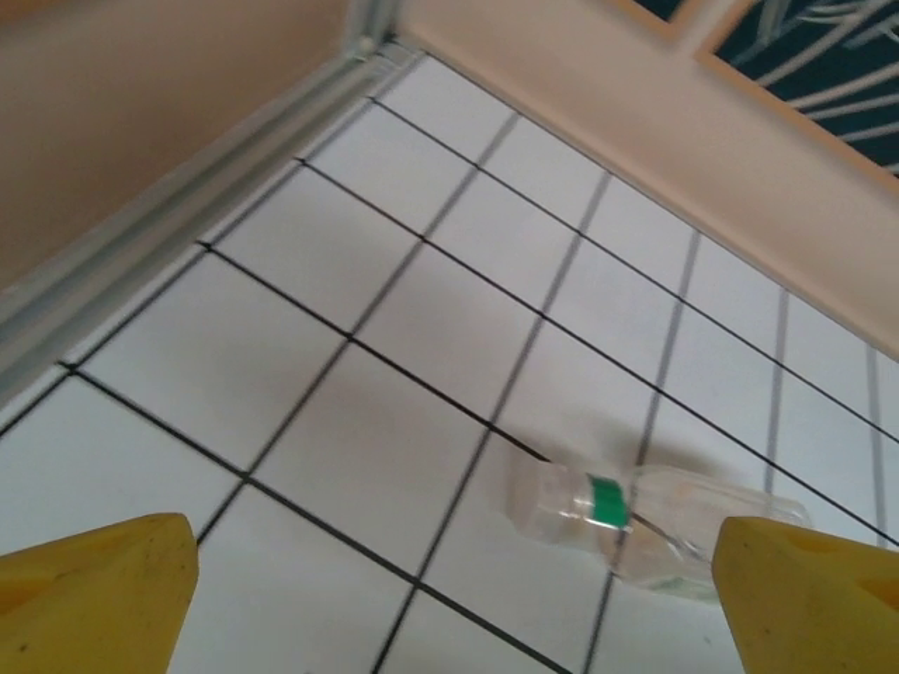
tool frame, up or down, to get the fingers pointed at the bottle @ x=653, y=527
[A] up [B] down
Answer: B
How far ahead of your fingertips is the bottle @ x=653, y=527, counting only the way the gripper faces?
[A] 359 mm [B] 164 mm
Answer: B
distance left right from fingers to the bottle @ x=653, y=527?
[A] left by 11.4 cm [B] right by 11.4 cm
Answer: B
